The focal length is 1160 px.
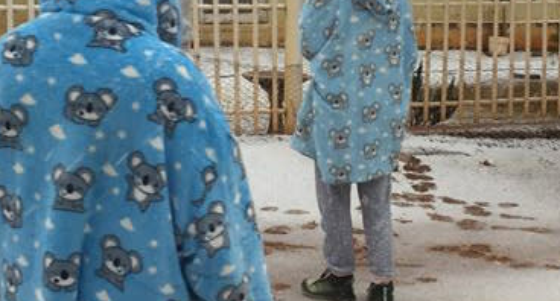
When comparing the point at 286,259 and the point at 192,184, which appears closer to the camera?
the point at 192,184

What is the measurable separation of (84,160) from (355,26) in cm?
292

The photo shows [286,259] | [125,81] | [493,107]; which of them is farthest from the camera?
[493,107]

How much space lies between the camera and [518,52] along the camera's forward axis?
16.9 m

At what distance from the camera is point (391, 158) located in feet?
16.6

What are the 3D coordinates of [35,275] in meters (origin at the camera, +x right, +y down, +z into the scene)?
(-0.46, 0.24, 2.20)

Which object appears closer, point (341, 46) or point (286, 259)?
point (341, 46)

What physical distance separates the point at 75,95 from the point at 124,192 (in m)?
0.20

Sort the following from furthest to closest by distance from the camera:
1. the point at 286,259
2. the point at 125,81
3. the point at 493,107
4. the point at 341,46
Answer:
the point at 493,107, the point at 286,259, the point at 341,46, the point at 125,81

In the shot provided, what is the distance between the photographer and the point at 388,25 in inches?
196

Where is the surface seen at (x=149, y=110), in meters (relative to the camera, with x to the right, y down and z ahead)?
(-0.24, -0.07, 2.15)

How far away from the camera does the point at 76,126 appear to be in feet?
7.06

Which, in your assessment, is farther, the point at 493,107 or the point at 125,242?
the point at 493,107

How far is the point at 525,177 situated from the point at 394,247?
2.43 metres

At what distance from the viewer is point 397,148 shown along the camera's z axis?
5067 millimetres

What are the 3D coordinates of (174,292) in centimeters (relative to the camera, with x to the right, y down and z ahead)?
(-20, 27, 219)

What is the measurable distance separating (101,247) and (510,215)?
5643 millimetres

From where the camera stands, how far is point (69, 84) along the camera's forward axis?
2.15m

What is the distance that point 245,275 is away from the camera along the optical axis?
7.35 ft

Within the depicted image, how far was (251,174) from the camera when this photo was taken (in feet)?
27.1

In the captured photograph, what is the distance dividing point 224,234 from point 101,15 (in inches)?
18.6

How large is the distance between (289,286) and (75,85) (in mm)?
3565

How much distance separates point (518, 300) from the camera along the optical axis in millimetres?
5459
